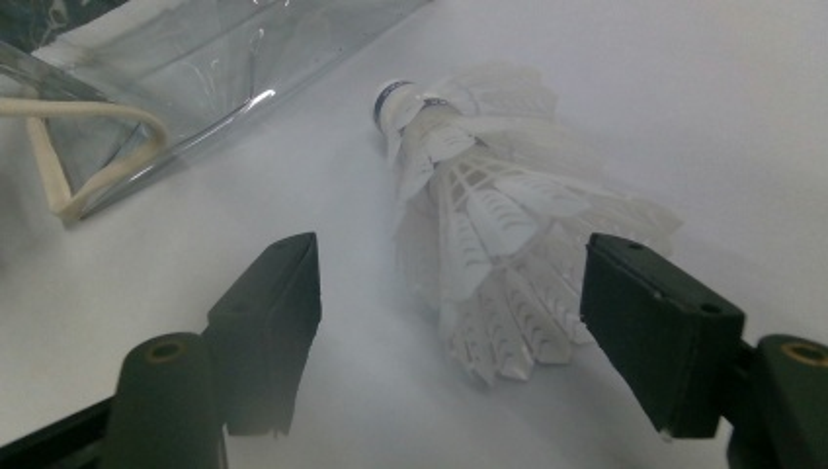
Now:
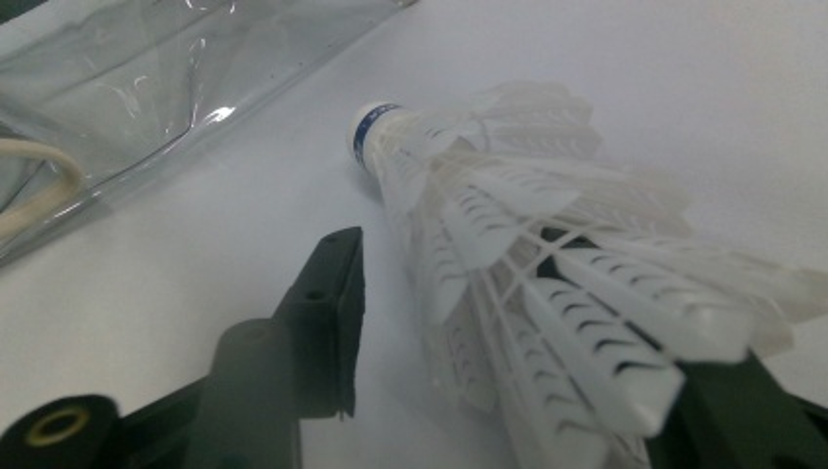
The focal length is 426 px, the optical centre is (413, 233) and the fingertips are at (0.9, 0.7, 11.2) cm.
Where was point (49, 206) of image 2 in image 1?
[142, 160]
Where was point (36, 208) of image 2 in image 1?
[132, 161]
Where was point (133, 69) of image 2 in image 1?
[208, 52]
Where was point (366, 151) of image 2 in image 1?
[381, 120]
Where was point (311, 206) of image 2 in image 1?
[340, 164]
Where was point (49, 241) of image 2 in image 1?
[142, 187]
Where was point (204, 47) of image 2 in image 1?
[262, 36]
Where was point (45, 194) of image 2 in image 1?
[140, 151]
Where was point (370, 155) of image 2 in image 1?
[384, 124]
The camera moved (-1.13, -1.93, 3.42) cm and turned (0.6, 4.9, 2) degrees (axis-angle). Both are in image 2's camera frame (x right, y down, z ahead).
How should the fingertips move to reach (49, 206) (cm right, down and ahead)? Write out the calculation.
In image 1: (142, 160)
Lens distortion: small
With the camera's turn undone = (142, 160) rotated by (-0.6, -4.9, -2) degrees = (86, 171)
Parallax in x = 86 - 49 = 37 px
Pixels from centre = 86 - 413 = -327 px
Depth = (focal length * move right - pixels from centre * move ahead) / parallax = (426 * (-1.13) - (-327) * 3.42) / 37 = (-481.38 - (-1118.34)) / 37 = 636.96 / 37 = 17.2 cm
Right of the camera = (x - centre x) * depth / focal length = (49 - 413) * 17.2 / 426 = -14.7 cm
Down from the camera = (y - centre y) * depth / focal length = (206 - 233) * 17.2 / 426 = -1.1 cm
From the fingertips = (right, down, depth) - fingertips = (-14.7, -1.1, 17.2) - (0.9, 0.7, 11.2) = (-15.6, -1.8, 6.0) cm
Would closing now pinch that exact spot? no
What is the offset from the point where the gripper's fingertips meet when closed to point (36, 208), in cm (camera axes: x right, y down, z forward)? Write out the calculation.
In image 1: (132, 161)
Lens distortion: small
With the camera's turn undone = (132, 161) rotated by (-0.6, -4.9, -2) degrees = (75, 172)
Parallax in x = 75 - 36 = 39 px
Pixels from centre = 75 - 413 = -338 px
Depth = (focal length * move right - pixels from centre * move ahead) / parallax = (426 * (-1.13) - (-338) * 3.42) / 39 = (-481.38 - (-1155.96)) / 39 = 674.58 / 39 = 17.3 cm
Right of the camera ~ -15.5 cm
Down from the camera ~ -1.1 cm
From the fingertips = (right, down, depth) - fingertips = (-15.5, -1.1, 17.3) - (0.9, 0.7, 11.2) = (-16.4, -1.8, 6.1) cm
Would closing now pinch that exact spot? no
